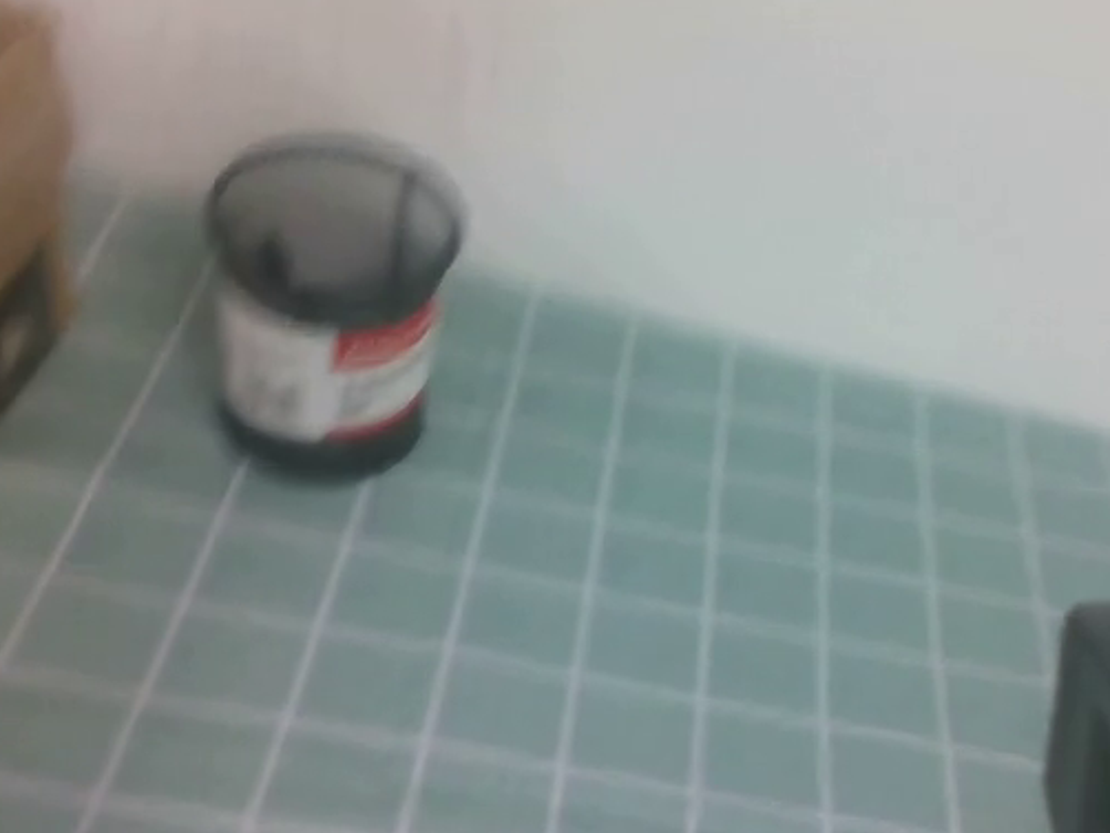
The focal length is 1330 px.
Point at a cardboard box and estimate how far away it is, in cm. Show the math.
Pixel: (18, 116)
Opposite edges: (19, 5), (19, 392)
Size in pixels = 392 - 5 = 387 px
Physical size ≈ 15.6 cm
Distance from the camera = focal length * physical size / size in pixels = 1330 * 15.6 / 387 = 53.6 cm
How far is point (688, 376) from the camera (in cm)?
67.2
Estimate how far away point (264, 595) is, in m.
0.503
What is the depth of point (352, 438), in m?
0.544
